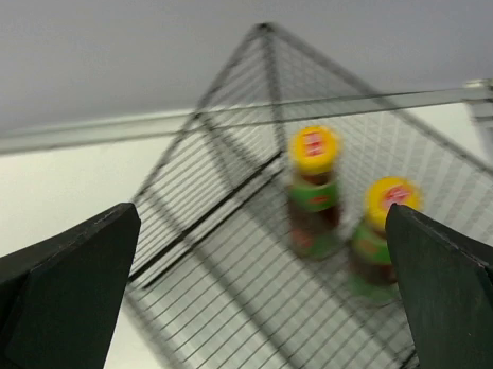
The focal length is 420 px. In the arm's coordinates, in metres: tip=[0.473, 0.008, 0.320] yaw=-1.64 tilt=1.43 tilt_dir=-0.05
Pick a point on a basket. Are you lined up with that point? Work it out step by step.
Basket: at (259, 327)
Going straight down, the gripper lands at: (298, 345)
Gap right in the picture ≈ -0.039 m
Gap up in the picture ≈ 0.018 m
Picture right, in the arm's axes = (cos(yaw), sin(yaw)) = (cos(-1.64), sin(-1.64)) = (-0.069, -0.998)
Picture up, in the arm's axes = (-sin(yaw), cos(yaw)) = (0.998, -0.069)
Move = gap right × picture right + gap up × picture up = -0.039 × (-0.069, -0.998) + 0.018 × (0.998, -0.069) = (0.021, 0.038) m
New position = tip + move = (0.473, 0.008) + (0.021, 0.038) = (0.494, 0.046) m
Distance to move = √(0.021² + 0.038²) = 0.043 m
Lined up (within 0.02 m)? 0.043 ≥ 0.02, so no
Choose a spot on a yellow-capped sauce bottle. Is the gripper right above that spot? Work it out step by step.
Yellow-capped sauce bottle: at (316, 144)
Going straight down, the gripper lands at: (298, 345)
Gap right in the picture ≈ 0.026 m
Gap up in the picture ≈ 0.100 m
Picture right, in the arm's axes = (cos(yaw), sin(yaw)) = (cos(-1.64), sin(-1.64)) = (-0.069, -0.998)
Picture up, in the arm's axes = (-sin(yaw), cos(yaw)) = (0.998, -0.069)
Move = gap right × picture right + gap up × picture up = 0.026 × (-0.069, -0.998) + 0.100 × (0.998, -0.069) = (0.098, -0.033) m
New position = tip + move = (0.473, 0.008) + (0.098, -0.033) = (0.571, -0.025) m
Distance to move = √(0.098² + (-0.033)²) = 0.103 m
Lined up (within 0.02 m)? 0.103 ≥ 0.02, so no
